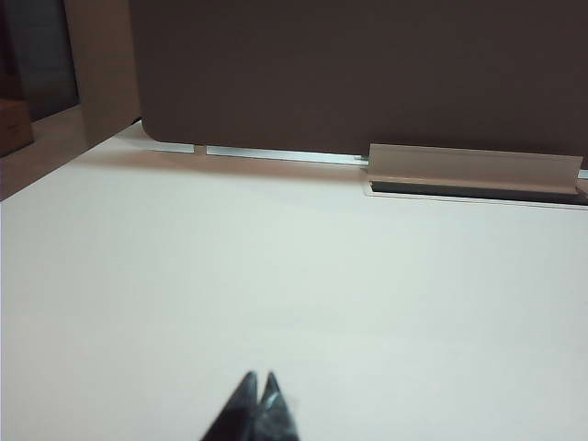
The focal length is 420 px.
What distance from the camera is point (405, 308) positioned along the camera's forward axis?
1.327 ft

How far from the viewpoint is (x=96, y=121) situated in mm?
2322

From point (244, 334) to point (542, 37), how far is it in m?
0.659

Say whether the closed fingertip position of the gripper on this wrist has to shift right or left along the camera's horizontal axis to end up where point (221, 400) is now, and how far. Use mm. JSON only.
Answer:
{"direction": "left", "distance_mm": 47}

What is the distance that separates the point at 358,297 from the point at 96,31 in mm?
2214

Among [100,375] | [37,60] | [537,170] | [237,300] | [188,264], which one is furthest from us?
[37,60]

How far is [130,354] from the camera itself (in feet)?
1.086

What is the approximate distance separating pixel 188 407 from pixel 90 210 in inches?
14.55

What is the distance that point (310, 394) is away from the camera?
305 mm

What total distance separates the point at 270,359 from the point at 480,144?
60.5cm

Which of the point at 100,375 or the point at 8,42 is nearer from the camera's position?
the point at 100,375

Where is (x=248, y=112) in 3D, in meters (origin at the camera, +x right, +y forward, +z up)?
(-0.098, 0.767, 0.201)

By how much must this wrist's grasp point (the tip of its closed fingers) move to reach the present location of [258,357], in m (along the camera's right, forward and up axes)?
(-0.025, 0.240, -0.071)

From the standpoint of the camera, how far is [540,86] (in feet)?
2.307

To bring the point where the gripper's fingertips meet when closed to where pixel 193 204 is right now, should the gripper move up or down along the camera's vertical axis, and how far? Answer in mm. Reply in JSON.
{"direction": "up", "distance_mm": 63}

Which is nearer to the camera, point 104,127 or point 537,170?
point 537,170

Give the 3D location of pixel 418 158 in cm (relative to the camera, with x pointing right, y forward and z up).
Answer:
(20.9, 74.7, 11.3)

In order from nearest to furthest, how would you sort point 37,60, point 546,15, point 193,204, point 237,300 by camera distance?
1. point 237,300
2. point 193,204
3. point 546,15
4. point 37,60

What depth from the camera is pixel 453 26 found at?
66.9 centimetres

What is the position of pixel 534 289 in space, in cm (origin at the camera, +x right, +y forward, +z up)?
(24.6, 44.5, -7.2)

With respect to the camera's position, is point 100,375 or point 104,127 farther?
point 104,127

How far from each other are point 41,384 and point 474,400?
0.314 metres

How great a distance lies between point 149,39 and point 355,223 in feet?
1.589

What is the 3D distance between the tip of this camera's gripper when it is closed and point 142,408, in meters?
0.234

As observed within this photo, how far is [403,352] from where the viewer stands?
0.349 metres

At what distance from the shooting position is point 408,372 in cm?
32.9

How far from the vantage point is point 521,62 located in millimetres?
687
